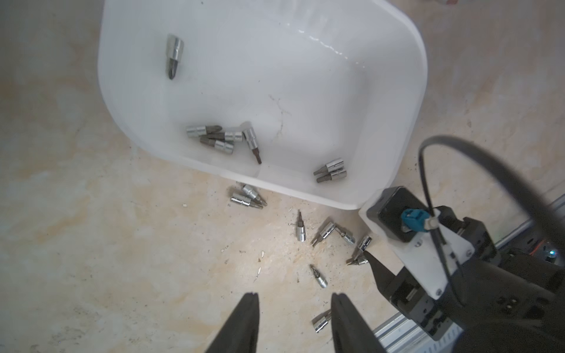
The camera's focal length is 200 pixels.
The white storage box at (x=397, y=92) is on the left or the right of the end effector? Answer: Hmm, right.
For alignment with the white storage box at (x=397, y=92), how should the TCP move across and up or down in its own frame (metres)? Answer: Shift 0.112 m to the right and 0.075 m up.
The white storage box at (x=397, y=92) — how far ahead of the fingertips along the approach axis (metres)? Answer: Approx. 0.155 m.
